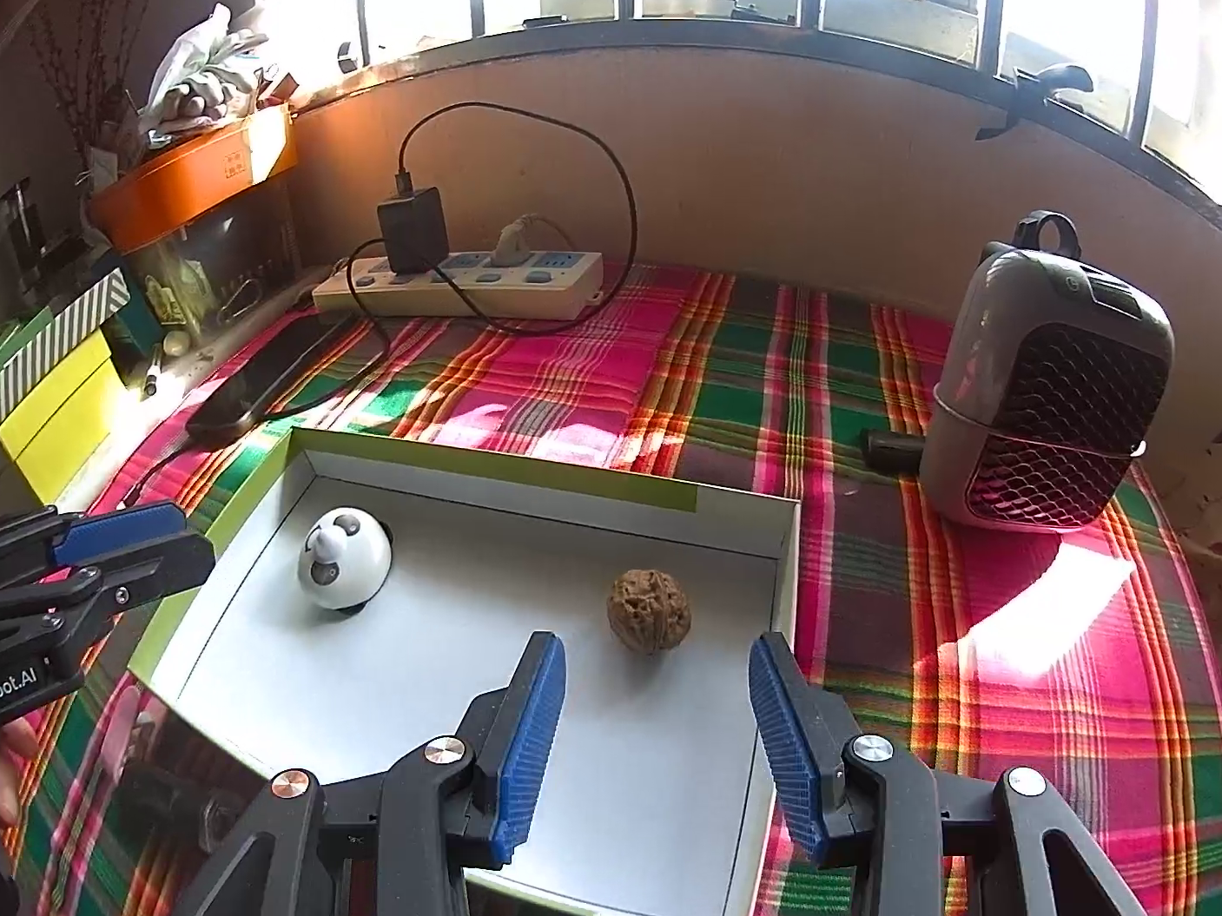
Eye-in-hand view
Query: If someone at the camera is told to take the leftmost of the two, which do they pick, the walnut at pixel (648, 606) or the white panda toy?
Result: the white panda toy
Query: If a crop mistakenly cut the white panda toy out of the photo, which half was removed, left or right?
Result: left
